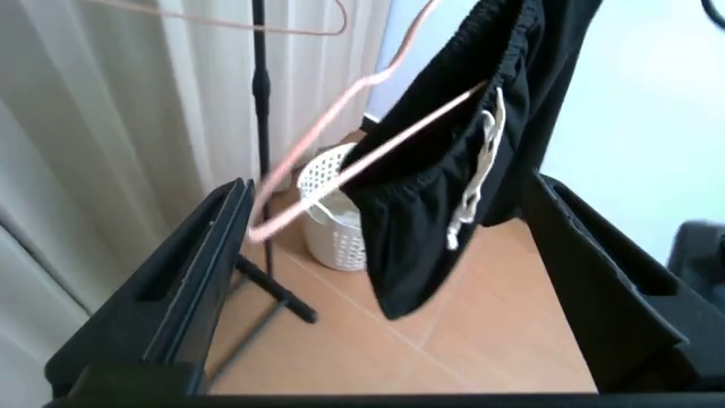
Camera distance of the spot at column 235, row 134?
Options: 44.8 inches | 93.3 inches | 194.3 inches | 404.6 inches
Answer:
44.8 inches
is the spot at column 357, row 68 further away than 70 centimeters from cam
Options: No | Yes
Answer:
Yes
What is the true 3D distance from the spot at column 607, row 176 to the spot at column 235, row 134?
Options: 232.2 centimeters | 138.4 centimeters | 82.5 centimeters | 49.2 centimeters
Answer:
138.4 centimeters
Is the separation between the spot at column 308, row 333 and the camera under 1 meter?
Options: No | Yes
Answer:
No
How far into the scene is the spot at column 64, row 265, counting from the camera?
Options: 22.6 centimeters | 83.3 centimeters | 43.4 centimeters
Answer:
83.3 centimeters
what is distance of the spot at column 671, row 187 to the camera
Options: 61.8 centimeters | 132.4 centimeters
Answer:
132.4 centimeters
